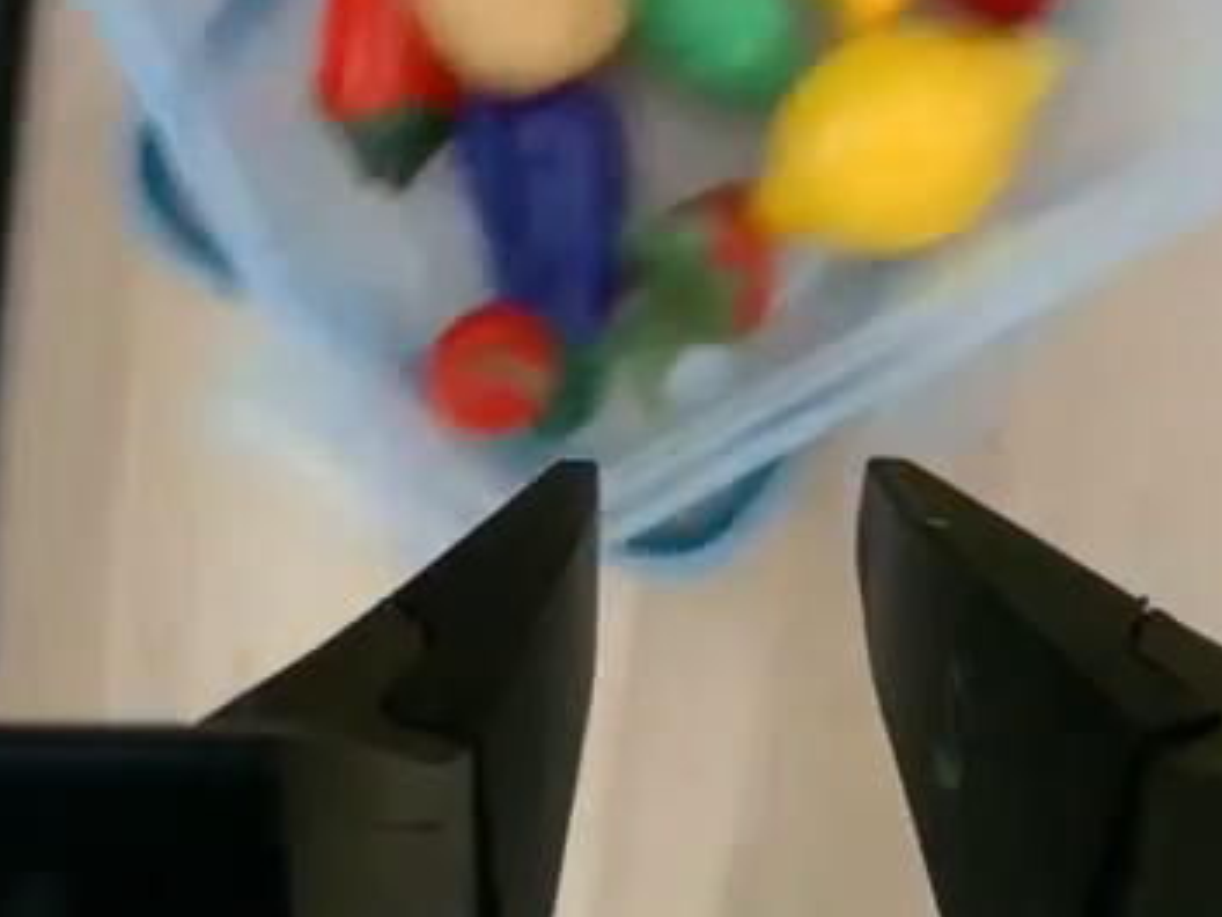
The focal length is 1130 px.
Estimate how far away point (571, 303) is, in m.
0.21
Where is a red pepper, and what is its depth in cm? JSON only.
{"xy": [387, 78], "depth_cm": 21.5}
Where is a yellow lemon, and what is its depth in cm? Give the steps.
Pixel: (904, 123)
Opposite edges: (772, 131), (1018, 148)
Span in the image = sqrt((1018 - 772)**2 + (148 - 131)**2) = 247 px
True span ~ 4.5 cm
Distance = focal length * true span / span in the image = 1130 * 4.5 / 247 = 20.6 cm
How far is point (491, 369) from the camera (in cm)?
20.3
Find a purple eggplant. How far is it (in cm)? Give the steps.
Pixel: (539, 147)
Opposite edges: (532, 99), (574, 345)
Span in the image = sqrt((574 - 532)**2 + (345 - 99)**2) = 250 px
True span ~ 4.6 cm
Distance = focal length * true span / span in the image = 1130 * 4.6 / 250 = 20.8 cm
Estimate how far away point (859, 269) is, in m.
0.25
